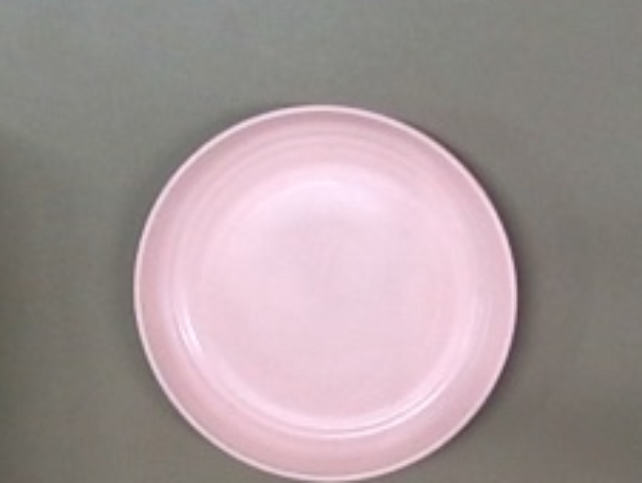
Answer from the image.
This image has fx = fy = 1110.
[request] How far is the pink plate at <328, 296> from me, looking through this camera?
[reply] 0.590 meters
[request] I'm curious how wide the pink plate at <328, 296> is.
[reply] 0.202 meters
